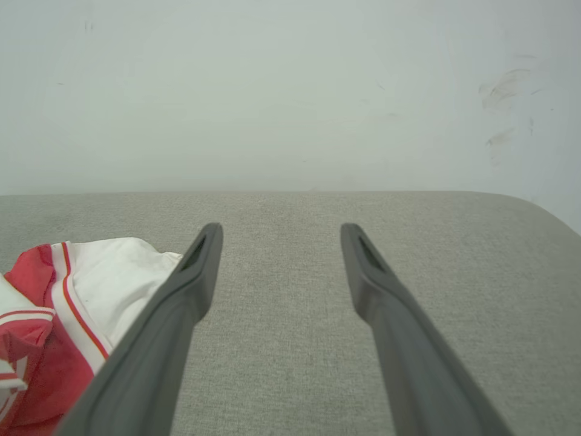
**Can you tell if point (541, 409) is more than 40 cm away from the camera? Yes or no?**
No.

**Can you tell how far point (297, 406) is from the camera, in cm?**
19.8 cm from the camera.

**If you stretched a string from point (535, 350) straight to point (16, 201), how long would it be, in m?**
Roughly 0.721 m in a straight line.

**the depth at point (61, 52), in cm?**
Maybe 51.8 cm.

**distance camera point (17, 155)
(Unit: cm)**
Its depth is about 63.9 cm.

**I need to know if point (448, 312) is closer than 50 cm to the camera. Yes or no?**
Yes.

